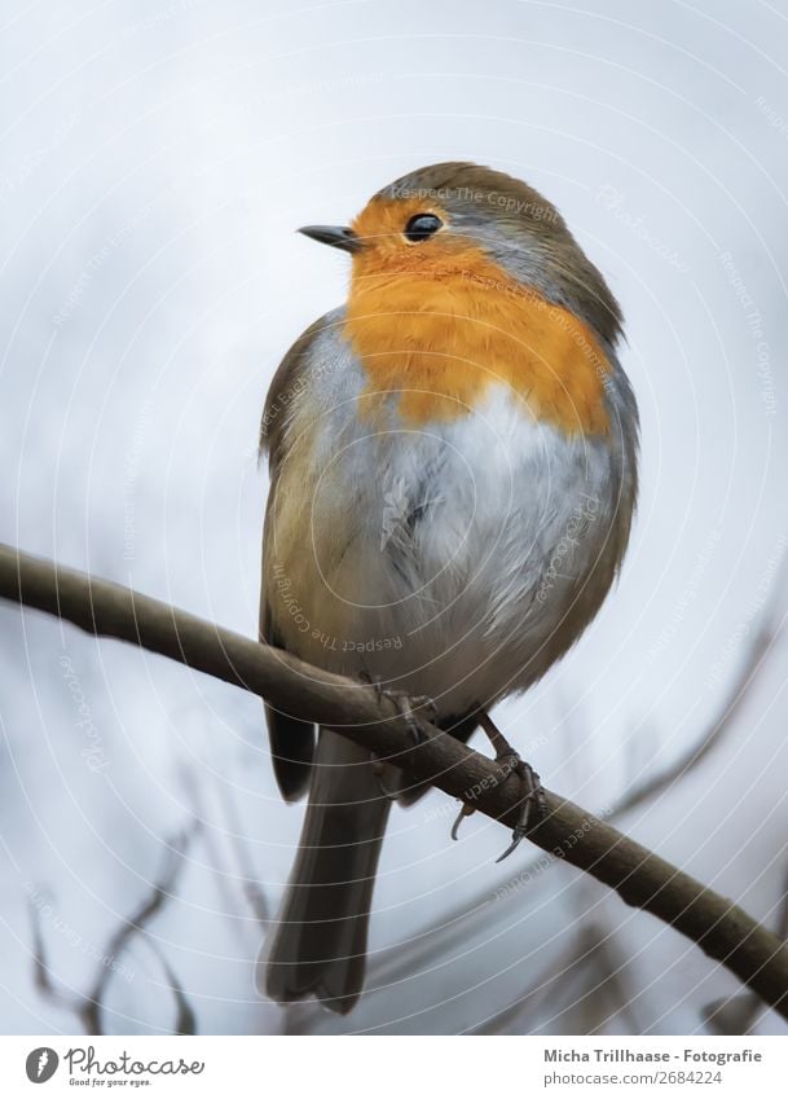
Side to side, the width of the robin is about 2 inches.
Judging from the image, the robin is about 5 inches long.
